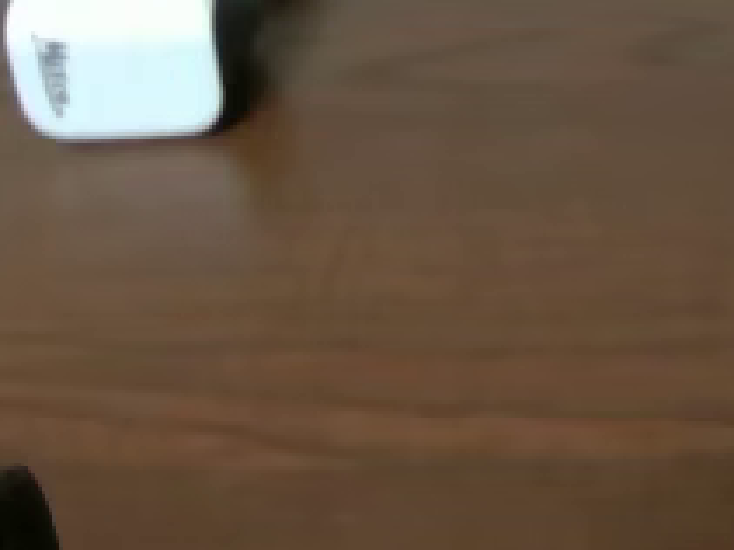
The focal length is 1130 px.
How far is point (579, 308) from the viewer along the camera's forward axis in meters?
0.38

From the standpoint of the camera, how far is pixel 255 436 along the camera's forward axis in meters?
0.36

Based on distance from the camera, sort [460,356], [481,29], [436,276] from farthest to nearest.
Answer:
[481,29] > [436,276] > [460,356]

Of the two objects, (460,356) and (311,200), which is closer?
(460,356)

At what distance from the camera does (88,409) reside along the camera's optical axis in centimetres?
38.0

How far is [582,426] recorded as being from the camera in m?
0.33

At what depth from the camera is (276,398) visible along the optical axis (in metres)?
0.37

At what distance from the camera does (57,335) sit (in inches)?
16.21

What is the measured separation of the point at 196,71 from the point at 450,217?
128 mm

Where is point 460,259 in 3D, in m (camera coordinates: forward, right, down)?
(0.407, 0.034, -0.006)

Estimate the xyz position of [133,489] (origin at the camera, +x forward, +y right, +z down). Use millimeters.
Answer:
(349, -63, 59)

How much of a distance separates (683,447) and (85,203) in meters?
0.27

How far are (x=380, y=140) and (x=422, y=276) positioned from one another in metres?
0.10

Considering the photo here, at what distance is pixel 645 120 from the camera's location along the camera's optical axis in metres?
0.46

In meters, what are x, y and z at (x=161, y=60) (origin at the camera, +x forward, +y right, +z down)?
(0.479, -0.081, -0.088)

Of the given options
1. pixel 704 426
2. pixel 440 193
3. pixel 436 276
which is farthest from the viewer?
pixel 440 193

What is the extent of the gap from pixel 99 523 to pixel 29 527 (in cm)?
24.6

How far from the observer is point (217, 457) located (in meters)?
0.35

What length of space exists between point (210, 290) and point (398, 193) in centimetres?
8.1

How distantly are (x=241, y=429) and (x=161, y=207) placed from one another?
0.14m

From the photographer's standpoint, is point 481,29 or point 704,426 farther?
point 481,29

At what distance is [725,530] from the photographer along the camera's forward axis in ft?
0.97

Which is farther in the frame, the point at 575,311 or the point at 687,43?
the point at 687,43
